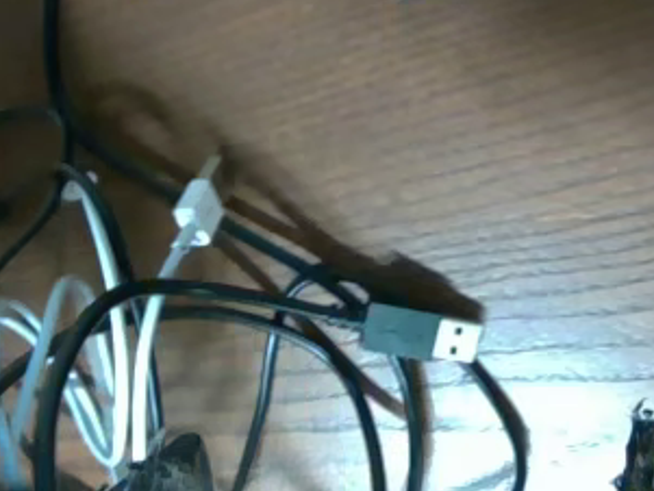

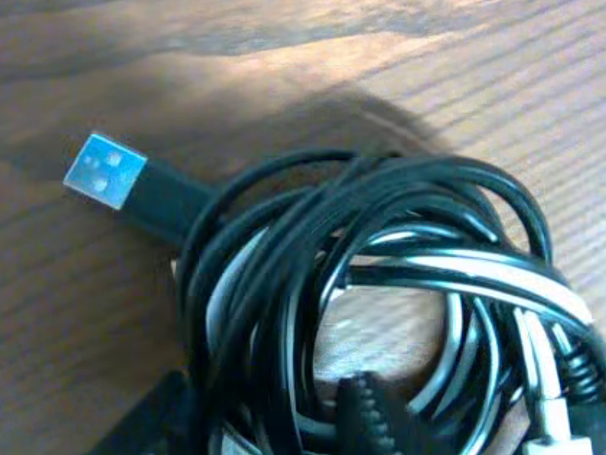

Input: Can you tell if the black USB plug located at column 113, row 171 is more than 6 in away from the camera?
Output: no
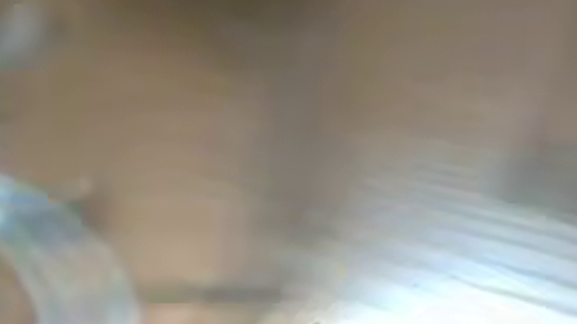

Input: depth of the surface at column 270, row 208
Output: around 10.9 in
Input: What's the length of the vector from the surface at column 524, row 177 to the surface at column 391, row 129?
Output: around 2.0 in
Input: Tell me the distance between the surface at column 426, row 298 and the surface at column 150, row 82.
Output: around 6.1 in
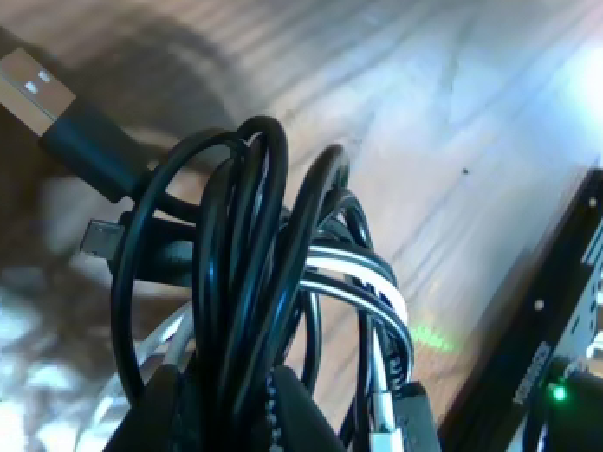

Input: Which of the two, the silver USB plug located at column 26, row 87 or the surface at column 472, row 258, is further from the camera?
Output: the surface at column 472, row 258
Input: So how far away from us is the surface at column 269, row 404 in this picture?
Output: around 3.3 in
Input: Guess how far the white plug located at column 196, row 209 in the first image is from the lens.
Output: around 8.1 in
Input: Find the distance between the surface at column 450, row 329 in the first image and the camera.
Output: around 7.9 in
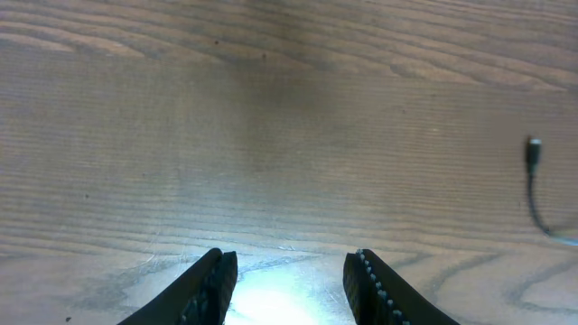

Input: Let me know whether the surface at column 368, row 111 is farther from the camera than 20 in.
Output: no
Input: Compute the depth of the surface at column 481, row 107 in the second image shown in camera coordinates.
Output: around 4.9 in
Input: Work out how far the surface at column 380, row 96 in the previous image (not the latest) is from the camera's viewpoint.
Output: around 7.7 in
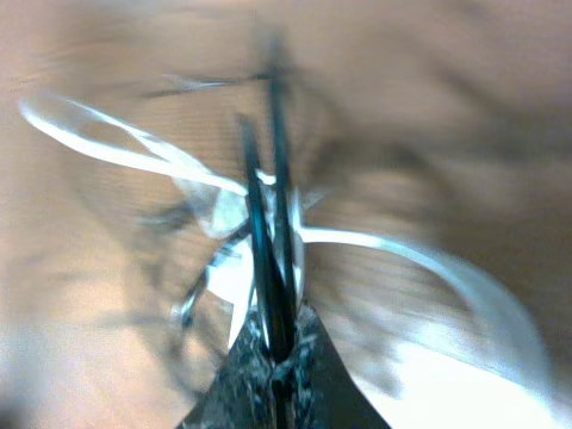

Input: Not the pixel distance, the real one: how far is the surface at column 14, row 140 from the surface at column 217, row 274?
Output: around 18.1 in
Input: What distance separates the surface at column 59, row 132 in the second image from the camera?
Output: around 3.6 in
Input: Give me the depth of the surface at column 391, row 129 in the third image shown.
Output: around 9.9 in
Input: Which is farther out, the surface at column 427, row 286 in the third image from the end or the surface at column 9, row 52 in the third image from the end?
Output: the surface at column 427, row 286 in the third image from the end
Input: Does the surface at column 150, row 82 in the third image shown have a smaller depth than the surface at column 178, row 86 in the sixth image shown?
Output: no
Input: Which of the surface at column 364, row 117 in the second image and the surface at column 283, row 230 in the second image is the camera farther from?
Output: the surface at column 364, row 117 in the second image
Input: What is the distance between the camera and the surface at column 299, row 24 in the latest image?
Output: around 7.2 in
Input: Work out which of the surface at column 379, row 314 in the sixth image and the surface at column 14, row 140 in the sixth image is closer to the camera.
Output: the surface at column 379, row 314 in the sixth image
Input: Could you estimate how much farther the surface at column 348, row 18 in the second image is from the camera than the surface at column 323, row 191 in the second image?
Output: around 1.0 in
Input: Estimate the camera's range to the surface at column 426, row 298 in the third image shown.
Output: around 9.7 in
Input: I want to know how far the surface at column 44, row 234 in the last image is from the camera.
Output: around 15.2 in
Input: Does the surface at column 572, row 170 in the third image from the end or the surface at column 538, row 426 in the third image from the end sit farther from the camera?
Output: the surface at column 572, row 170 in the third image from the end
